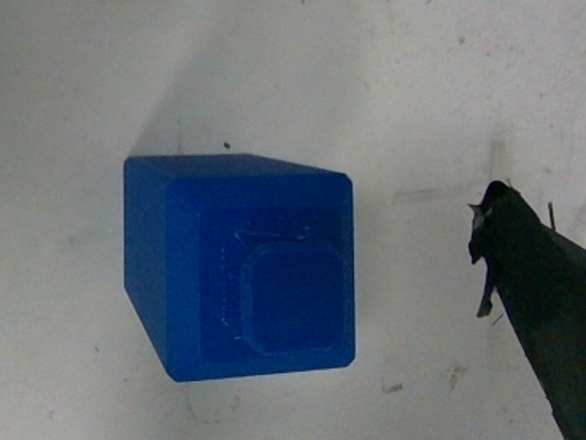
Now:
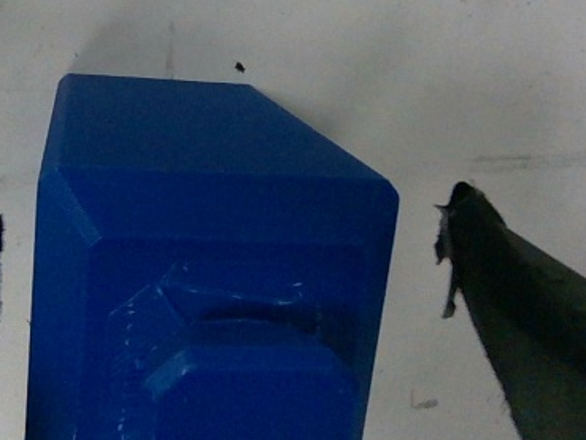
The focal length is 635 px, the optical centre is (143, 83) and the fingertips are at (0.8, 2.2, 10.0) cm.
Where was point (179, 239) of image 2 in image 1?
[243, 207]
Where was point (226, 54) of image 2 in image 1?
[216, 138]
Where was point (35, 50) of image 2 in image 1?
[90, 146]
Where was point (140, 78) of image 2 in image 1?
[168, 155]
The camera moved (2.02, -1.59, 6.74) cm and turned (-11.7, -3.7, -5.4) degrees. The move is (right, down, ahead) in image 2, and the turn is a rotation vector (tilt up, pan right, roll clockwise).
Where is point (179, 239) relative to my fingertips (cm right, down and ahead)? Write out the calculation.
In image 1: (243, 207)
Lens distortion: small
With the camera's turn undone = (243, 207) rotated by (11.7, 3.7, 5.4) degrees = (277, 87)
Parallax in y = 87 - 239 = -152 px
Pixels from centre = 87 - 83 = 4 px
Depth = (focal length × move down - pixels from centre × move ahead) / parallax = (635 × (-1.59) - 4 × 6.74) / (-152) = (-1009.65 - 26.96) / (-152) = -1036.61 / (-152) = 6.8 cm
Right of the camera = (x - centre x) × depth / focal length = (179 - 143) × 6.8 / 635 = 0.4 cm
Down from the camera = (y - centre y) × depth / focal length = (239 - 83) × 6.8 / 635 = 1.7 cm
Offset = (right, down, depth) - fingertips = (0.4, 1.7, 6.8) - (0.8, 2.2, 10.0) = (-0.4, -0.5, -3.2) cm
Would closing now pinch that exact spot? no
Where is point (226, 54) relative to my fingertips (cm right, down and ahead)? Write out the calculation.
In image 1: (216, 138)
Lens distortion: small
With the camera's turn undone = (216, 138) rotated by (11.7, 3.7, 5.4) degrees = (259, 17)
Parallax in y = 17 - 54 = -37 px
Pixels from centre = 17 - 83 = -66 px
Depth = (focal length × move down - pixels from centre × move ahead) / parallax = (635 × (-1.59) - (-66) × 6.74) / (-37) = (-1009.65 - (-444.84)) / (-37) = -564.81 / (-37) = 15.3 cm
Right of the camera = (x - centre x) × depth / focal length = (226 - 143) × 15.3 / 635 = 2.0 cm
Down from the camera = (y - centre y) × depth / focal length = (54 - 83) × 15.3 / 635 = -0.7 cm
Offset = (right, down, depth) - fingertips = (2.0, -0.7, 15.3) - (0.8, 2.2, 10.0) = (1.2, -2.9, 5.3) cm
Would closing now pinch that exact spot? no
